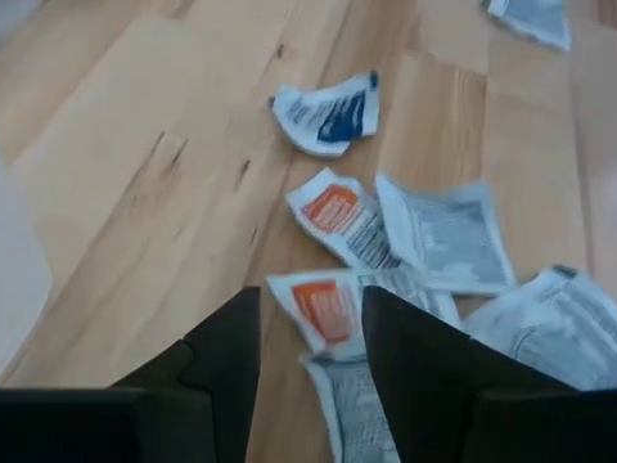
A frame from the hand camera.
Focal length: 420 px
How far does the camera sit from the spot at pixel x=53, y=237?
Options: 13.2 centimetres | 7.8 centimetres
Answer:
13.2 centimetres
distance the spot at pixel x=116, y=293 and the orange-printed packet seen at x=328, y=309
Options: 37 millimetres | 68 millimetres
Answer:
68 millimetres
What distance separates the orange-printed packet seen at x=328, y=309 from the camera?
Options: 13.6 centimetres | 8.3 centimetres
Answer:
13.6 centimetres
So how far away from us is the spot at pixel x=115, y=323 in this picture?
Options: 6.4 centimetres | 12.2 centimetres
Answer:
12.2 centimetres
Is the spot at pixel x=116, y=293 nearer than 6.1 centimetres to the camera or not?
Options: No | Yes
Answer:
No
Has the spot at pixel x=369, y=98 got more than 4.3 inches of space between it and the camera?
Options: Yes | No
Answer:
Yes
